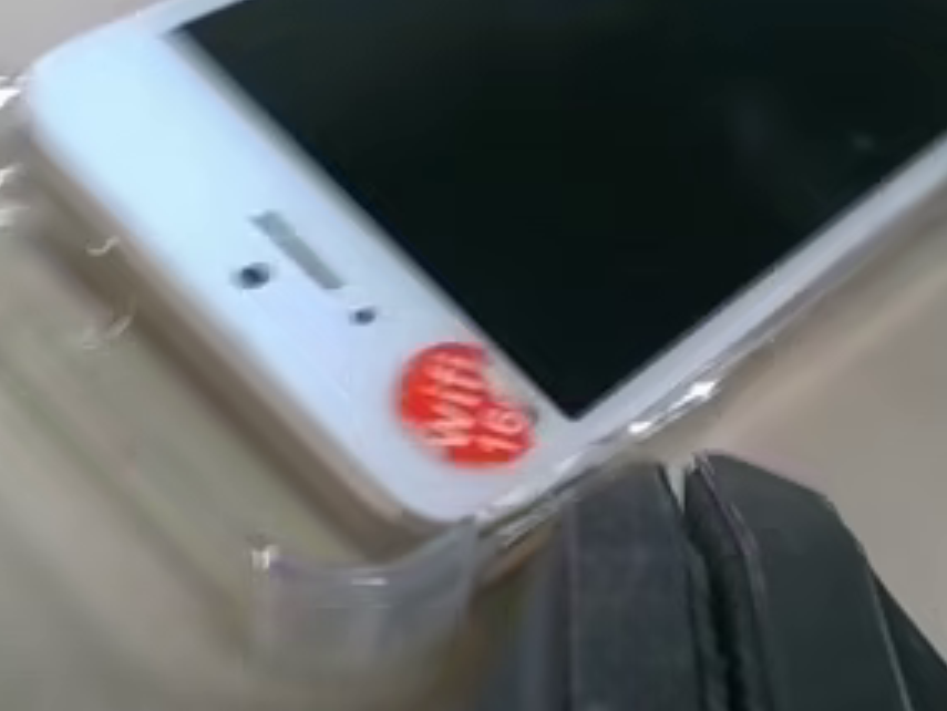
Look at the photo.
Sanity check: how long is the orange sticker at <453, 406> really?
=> 1.3 centimetres
